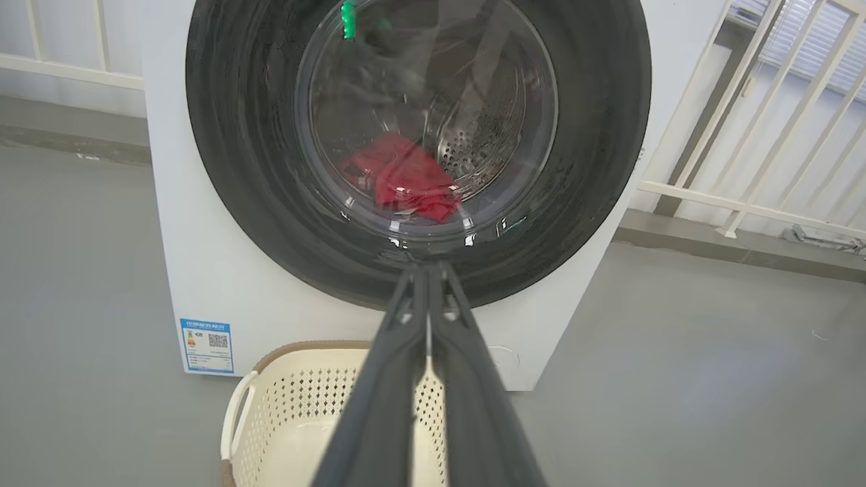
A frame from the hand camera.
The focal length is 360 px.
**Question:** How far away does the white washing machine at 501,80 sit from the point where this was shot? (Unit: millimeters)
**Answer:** 412 mm

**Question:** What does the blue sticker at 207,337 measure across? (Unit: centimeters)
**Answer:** 6.2 cm

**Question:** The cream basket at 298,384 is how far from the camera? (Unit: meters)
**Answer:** 0.482 m

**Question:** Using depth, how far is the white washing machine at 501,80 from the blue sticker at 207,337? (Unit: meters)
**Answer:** 0.493 m

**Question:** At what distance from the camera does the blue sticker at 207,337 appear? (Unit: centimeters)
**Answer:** 46.8 cm

